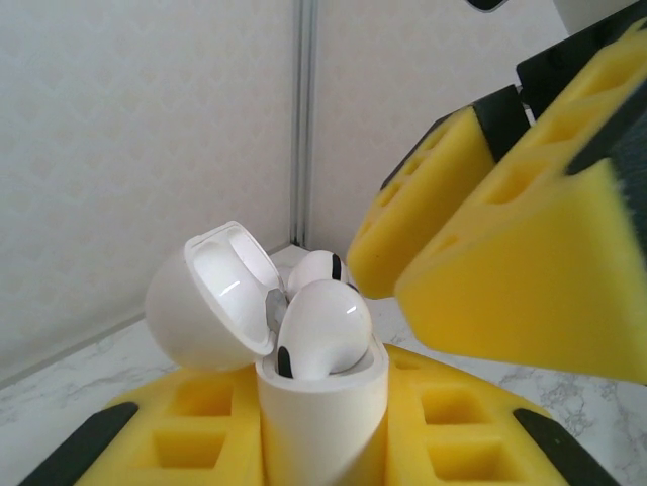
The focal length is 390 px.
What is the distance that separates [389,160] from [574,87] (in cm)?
72.4

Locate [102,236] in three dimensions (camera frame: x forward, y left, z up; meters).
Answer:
(0.584, 0.327, 0.009)

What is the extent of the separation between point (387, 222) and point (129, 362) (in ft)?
1.82

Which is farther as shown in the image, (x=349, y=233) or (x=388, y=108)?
(x=349, y=233)

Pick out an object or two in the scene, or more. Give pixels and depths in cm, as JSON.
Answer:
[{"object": "white charging case", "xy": [321, 406], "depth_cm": 5.4}]

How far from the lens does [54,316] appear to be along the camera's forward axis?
0.56 meters

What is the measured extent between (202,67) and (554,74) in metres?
0.62

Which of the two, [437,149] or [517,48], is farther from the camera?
[517,48]

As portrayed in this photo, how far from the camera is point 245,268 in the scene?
7.2cm

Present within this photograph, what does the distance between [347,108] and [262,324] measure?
790 millimetres

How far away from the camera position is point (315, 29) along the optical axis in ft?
2.54

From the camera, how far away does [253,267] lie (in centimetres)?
8.1

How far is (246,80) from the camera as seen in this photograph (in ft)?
2.33

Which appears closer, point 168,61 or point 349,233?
point 168,61

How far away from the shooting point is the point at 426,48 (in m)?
0.67

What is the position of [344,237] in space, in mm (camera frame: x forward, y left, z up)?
(910, -52, 11)

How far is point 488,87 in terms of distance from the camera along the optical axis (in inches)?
24.86

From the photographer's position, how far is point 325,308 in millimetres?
62
